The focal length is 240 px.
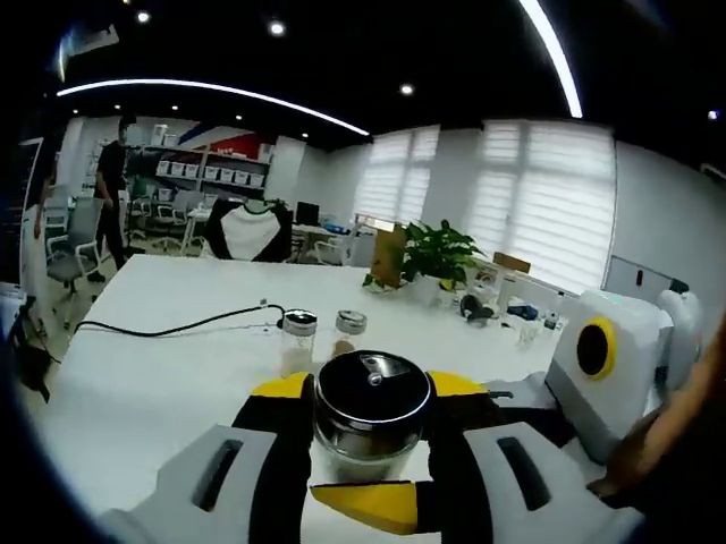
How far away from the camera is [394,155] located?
3.719m

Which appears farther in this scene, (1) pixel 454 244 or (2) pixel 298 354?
(1) pixel 454 244

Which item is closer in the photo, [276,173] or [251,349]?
[251,349]

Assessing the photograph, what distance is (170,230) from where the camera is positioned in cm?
302.4

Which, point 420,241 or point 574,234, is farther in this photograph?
point 574,234

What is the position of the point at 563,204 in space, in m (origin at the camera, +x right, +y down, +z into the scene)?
(1.908, -0.647, 1.733)

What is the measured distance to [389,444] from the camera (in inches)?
2.89

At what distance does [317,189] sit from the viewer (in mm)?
5388

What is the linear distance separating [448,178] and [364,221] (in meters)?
1.821

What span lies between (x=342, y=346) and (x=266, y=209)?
0.995 m

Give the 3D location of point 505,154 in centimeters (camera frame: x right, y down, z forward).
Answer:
(155.7, -133.5, 221.6)

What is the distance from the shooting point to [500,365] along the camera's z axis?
0.570 metres

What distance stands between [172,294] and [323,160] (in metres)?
5.598

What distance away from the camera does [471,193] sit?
2.599 m

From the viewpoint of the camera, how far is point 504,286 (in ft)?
3.412

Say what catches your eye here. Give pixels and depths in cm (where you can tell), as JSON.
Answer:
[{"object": "black cable", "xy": [175, 330]}, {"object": "seasoning bottle", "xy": [372, 413], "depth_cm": 7.3}, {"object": "white table", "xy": [148, 384]}]

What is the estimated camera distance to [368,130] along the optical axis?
3815 millimetres

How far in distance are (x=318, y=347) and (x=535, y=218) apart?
244.0 cm
